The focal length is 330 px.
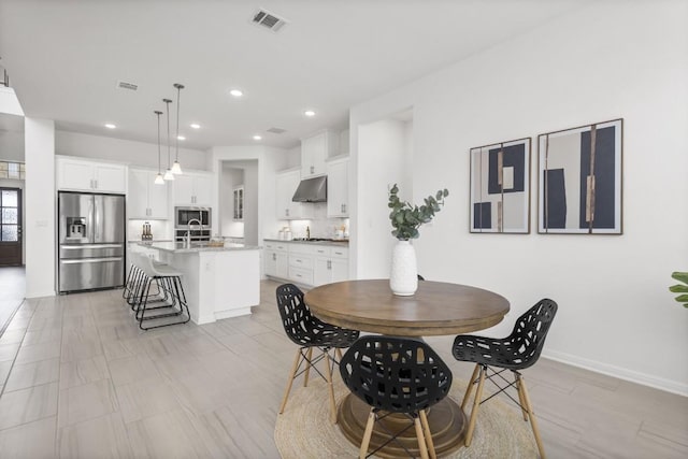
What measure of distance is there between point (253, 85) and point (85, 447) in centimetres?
386

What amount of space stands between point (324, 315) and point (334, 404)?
2.26 ft

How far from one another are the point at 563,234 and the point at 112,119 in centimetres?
658

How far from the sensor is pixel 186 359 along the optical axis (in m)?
2.91

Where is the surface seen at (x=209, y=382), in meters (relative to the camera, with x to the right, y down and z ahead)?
(-1.01, 1.14, 2.50)

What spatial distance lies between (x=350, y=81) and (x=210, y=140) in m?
3.96

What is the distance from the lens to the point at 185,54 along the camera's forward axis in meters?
3.42

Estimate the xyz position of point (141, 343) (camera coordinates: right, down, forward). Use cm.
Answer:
(-199, 112, 329)

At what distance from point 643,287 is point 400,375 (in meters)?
2.26

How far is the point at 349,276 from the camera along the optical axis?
5.02m

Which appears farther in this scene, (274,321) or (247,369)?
(274,321)

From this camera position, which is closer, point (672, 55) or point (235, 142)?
point (672, 55)

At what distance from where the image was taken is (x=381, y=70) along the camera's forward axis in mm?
3811

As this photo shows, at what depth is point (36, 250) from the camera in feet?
17.5

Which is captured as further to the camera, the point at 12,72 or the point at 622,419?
the point at 12,72

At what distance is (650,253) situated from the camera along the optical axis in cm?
243

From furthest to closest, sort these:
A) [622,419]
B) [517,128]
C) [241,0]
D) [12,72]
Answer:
[12,72] > [517,128] > [241,0] > [622,419]

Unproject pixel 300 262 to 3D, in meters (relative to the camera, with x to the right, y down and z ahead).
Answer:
(-0.80, 0.61, 6.12)

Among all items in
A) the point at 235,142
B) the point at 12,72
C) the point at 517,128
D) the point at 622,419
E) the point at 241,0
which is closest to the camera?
the point at 622,419

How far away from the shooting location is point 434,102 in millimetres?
3848

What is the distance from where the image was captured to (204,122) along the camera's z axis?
5.67 metres

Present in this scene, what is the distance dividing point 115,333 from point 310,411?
106 inches

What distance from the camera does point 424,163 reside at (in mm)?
3965
